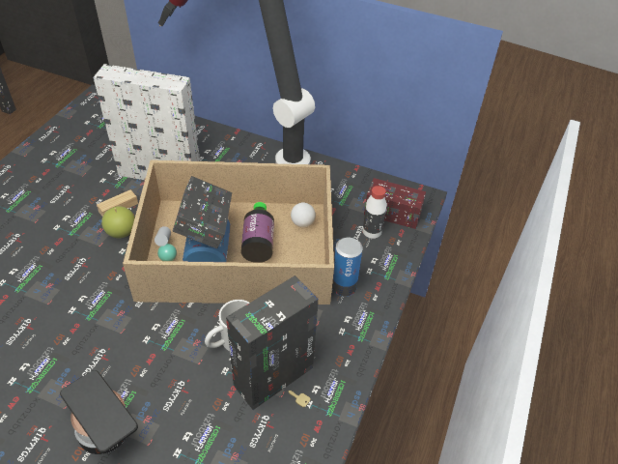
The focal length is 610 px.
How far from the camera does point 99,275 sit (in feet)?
4.25

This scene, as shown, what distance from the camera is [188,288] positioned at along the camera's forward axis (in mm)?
1222

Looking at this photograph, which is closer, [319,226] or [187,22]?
[319,226]

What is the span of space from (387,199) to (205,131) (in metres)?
0.55

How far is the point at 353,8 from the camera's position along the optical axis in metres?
1.52

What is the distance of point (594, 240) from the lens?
238.6cm

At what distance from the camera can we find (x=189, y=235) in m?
1.19

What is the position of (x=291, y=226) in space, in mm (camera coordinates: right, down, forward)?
(-41, -12, 1407)

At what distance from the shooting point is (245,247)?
1294mm

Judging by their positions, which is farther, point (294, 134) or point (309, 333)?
point (294, 134)

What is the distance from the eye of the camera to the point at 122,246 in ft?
4.43

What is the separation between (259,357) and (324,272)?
25.8 centimetres

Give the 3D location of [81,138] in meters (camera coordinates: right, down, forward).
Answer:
(-0.587, -0.241, 1.595)

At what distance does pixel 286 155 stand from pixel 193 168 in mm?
241

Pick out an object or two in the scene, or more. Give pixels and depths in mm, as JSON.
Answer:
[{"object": "can", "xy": [347, 266], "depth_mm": 1202}, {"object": "block", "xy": [118, 201], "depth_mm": 1410}, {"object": "box", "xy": [203, 213], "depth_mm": 1211}, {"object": "ball", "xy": [303, 215], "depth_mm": 1366}]

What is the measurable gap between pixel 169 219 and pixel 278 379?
50.5 centimetres

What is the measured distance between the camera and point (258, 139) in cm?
162.1

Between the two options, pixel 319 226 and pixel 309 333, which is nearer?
pixel 309 333
